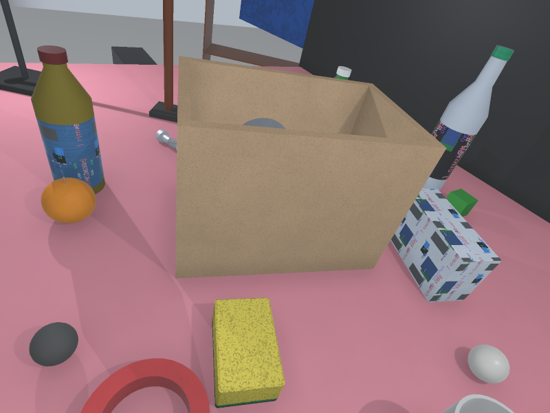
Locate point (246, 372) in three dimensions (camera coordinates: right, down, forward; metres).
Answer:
(-0.028, 0.160, 0.312)

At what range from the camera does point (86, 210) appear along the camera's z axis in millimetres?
444

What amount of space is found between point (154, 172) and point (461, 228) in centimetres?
51.8

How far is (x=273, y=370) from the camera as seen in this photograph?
1.043 feet

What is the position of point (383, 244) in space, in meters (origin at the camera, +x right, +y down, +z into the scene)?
(0.159, 0.055, 0.473)

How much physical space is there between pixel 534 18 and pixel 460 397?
0.766 metres

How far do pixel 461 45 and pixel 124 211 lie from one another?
86.7 centimetres

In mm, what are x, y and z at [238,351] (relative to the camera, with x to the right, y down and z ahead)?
(-37, 146, 326)

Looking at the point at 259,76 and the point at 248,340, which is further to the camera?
the point at 259,76

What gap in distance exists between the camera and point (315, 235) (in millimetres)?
428

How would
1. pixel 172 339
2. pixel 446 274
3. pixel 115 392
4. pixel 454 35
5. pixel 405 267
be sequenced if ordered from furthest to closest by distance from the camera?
1. pixel 454 35
2. pixel 405 267
3. pixel 446 274
4. pixel 172 339
5. pixel 115 392

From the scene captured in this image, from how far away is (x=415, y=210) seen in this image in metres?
0.513

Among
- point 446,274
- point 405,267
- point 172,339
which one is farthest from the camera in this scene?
point 405,267

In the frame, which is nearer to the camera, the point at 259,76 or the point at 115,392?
the point at 115,392

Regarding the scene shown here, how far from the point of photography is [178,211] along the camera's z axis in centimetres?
35.2

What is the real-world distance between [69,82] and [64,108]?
0.109ft

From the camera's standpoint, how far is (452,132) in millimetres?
641

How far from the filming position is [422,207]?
500 mm

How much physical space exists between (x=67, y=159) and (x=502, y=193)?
3.044ft

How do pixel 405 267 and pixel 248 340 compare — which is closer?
pixel 248 340

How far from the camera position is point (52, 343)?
0.985 feet

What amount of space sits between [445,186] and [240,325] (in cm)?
63.7

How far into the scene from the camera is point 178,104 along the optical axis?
0.320m
